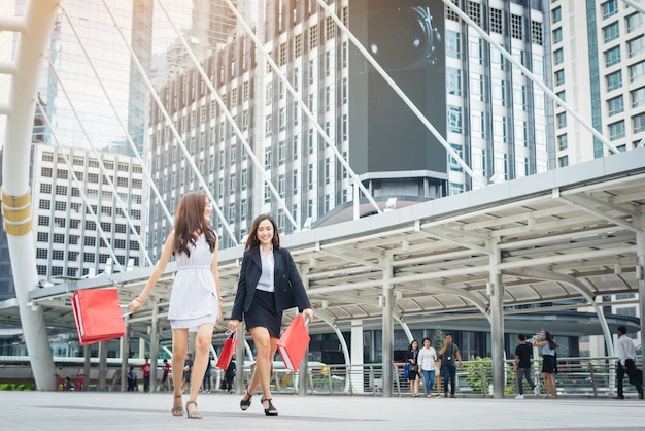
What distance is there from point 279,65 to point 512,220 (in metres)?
60.1

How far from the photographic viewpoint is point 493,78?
2504 inches

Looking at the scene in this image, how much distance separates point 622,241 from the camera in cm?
1688

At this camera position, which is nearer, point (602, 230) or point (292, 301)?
point (292, 301)

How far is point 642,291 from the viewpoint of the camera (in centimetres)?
1476

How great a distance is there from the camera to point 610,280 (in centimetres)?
2061

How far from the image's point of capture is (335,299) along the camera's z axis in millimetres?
26906

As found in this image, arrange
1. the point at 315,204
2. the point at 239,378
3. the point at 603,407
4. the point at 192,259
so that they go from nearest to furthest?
the point at 192,259, the point at 603,407, the point at 239,378, the point at 315,204

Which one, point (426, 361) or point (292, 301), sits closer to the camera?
point (292, 301)

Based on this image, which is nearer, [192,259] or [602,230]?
[192,259]

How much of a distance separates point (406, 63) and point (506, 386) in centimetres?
3969

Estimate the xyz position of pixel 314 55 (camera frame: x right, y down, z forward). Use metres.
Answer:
(-0.63, -12.97, 68.75)

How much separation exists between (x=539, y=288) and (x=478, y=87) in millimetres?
42307

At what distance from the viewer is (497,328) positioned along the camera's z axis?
58.9 feet

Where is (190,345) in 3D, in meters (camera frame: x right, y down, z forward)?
(-4.81, 4.74, 30.89)

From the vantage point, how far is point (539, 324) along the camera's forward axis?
191 feet

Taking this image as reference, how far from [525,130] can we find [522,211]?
164 ft

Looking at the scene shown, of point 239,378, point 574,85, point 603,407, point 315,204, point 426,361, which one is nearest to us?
point 603,407

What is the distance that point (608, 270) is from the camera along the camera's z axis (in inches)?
780

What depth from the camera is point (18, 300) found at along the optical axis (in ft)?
112

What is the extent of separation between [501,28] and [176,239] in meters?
62.4

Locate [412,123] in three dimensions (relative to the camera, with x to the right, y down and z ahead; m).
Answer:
(6.20, -6.35, 58.47)

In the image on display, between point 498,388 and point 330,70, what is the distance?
51.0m
